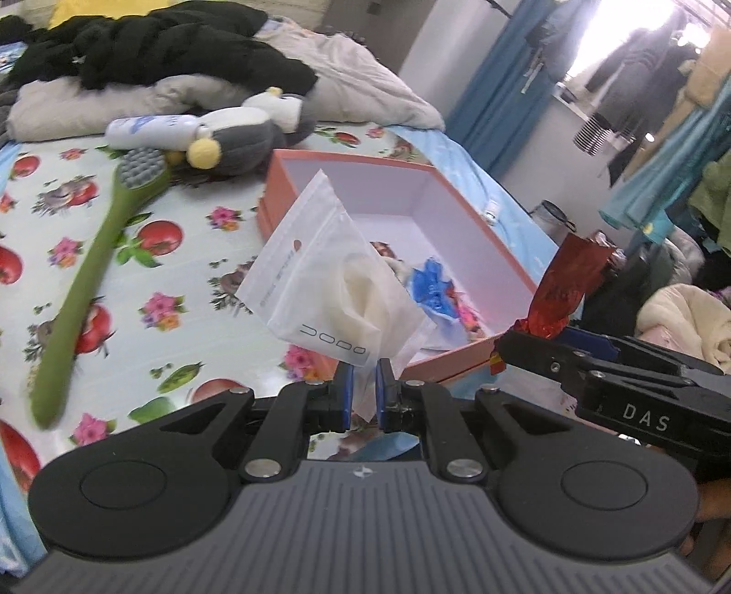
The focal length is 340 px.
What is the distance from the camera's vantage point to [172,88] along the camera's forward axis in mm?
529

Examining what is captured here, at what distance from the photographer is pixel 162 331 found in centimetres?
33.5

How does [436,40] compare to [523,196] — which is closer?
[436,40]

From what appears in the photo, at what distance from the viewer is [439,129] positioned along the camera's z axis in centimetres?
119.5

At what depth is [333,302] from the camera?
0.467ft

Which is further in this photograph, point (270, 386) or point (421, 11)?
point (421, 11)

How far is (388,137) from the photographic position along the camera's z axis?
854 millimetres

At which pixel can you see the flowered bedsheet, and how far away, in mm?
[137, 274], 363 mm

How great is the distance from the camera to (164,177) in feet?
1.469

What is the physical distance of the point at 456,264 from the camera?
589 millimetres

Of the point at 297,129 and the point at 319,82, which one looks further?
the point at 319,82

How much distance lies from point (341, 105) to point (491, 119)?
1.903 metres

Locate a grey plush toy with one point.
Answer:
[247,137]

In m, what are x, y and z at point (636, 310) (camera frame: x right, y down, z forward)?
(1.361, 0.114, 1.311)

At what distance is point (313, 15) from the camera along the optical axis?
1598mm

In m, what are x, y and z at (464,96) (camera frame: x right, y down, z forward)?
(0.788, -1.506, 2.321)

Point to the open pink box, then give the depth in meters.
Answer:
[462, 229], 0.567 meters

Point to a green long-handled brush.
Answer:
[96,270]

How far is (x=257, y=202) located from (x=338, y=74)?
687 millimetres

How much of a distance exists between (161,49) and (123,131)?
0.866 feet

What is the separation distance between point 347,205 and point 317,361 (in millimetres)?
305

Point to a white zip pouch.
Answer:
(320,279)

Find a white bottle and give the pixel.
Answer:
(151, 130)
